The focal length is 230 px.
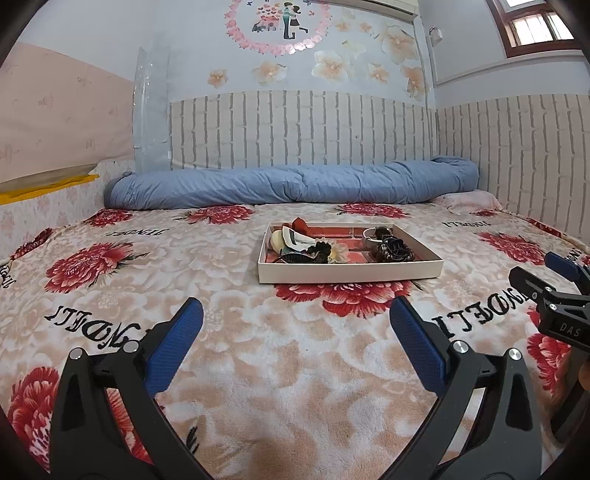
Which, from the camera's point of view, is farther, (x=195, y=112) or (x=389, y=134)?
(x=389, y=134)

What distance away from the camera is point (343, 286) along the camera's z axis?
13.93 inches

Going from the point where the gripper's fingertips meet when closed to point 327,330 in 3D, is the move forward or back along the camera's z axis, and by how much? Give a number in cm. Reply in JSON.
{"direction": "forward", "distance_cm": 12.1}

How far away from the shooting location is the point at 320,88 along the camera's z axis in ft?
3.92

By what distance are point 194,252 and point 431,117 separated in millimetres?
1710

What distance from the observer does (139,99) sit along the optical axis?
1.02 metres

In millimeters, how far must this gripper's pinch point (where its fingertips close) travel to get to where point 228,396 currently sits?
124

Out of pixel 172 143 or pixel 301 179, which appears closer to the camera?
pixel 301 179

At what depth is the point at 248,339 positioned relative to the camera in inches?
9.29

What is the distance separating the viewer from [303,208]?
868 millimetres

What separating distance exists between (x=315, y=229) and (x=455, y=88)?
57.23 inches

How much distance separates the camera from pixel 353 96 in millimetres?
1222

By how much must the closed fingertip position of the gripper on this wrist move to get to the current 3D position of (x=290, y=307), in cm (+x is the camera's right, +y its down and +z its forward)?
(-0.5, 6.3, 16.7)

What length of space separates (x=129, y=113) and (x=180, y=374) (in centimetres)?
150.5

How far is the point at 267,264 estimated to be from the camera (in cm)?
33.9

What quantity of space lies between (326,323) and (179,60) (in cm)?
167.6

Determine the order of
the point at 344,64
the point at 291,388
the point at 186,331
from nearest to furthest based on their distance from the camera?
the point at 186,331, the point at 291,388, the point at 344,64

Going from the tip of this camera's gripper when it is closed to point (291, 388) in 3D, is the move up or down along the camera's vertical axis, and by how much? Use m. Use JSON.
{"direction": "down", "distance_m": 0.103}

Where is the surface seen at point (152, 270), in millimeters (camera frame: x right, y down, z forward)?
(-270, 68, 368)

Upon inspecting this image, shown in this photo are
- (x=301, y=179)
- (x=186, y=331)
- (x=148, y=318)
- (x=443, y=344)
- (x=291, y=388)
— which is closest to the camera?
(x=443, y=344)

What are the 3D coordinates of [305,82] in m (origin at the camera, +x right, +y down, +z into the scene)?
(0.062, -0.935, 1.176)

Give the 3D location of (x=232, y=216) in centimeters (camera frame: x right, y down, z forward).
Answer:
(-21.8, -6.5, 77.0)

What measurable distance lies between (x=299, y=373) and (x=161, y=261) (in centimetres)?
36.6

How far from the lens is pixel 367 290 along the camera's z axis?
342 mm

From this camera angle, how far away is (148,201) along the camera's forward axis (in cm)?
88.6

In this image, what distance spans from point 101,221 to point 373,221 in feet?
3.56
